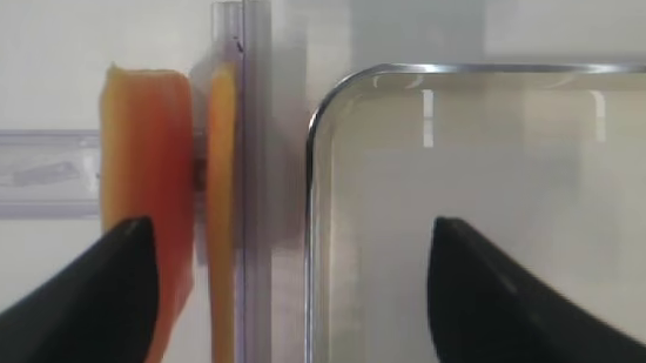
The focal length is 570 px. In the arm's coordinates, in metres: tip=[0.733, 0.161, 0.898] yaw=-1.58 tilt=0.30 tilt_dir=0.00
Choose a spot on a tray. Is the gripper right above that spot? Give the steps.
Tray: pixel (317, 204)
Spot straight below the gripper: (290, 158)
Error right in the picture ~ 0.010 m
Error up in the picture ~ -0.018 m
Picture right, in the arm's axes = (cos(yaw), sin(yaw)) = (cos(-1.58), sin(-1.58)) = (-0.009, -1.000)
Picture up, in the arm's axes = (-sin(yaw), cos(yaw)) = (1.000, -0.009)
Move = error right * picture right + error up * picture up = 0.010 * (-0.009, -1.000) + (-0.018) * (1.000, -0.009) = (-0.018, -0.010) m
Target = tip + move = (0.733, 0.161) + (-0.018, -0.010) = (0.715, 0.151) m
Distance to move = sqrt((-0.018)**2 + (-0.010)**2) = 0.021 m
Lined up (within 0.02 m)? 0.021 >= 0.02, so no
